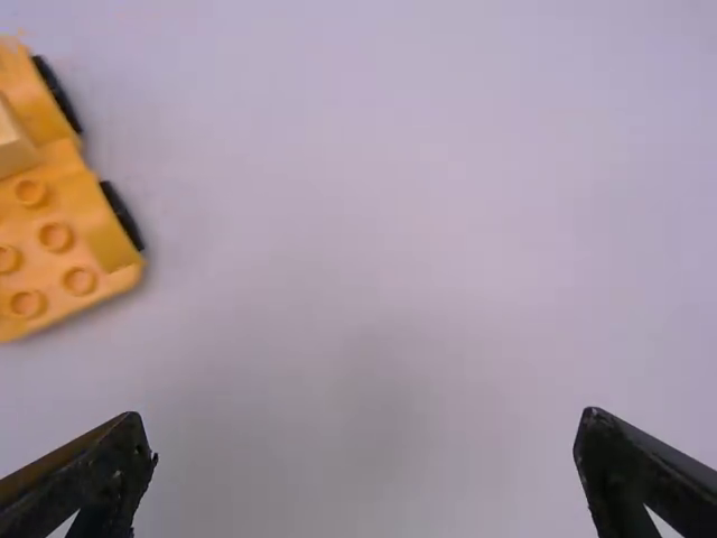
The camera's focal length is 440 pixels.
What is the vertical displacement of the paler yellow block seen at [9, 147] from the gripper axis in the gripper frame, in metres? Reply in plain English. 0.051m up relative to the gripper axis.
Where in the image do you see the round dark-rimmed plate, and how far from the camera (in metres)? I don't see the round dark-rimmed plate anywhere in the frame.
